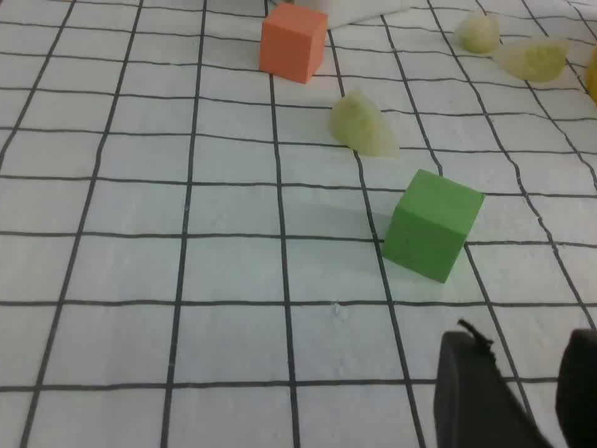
Depth of the orange cube located at x=293, y=42 from the viewer?

Roughly 36.8 centimetres.

Find the depth of the green cube located at x=431, y=226.

Roughly 25.3 centimetres.

Of the two, pixel x=452, y=346 and the white tablecloth located at x=88, y=261, which is closest to the camera?

Pixel x=452, y=346.

What's the z-distance of pixel x=433, y=99 from the camera?

Roughly 39.2 centimetres.

Pixel x=235, y=222 and pixel x=254, y=351: which of them is farther from the lens?

Pixel x=235, y=222.

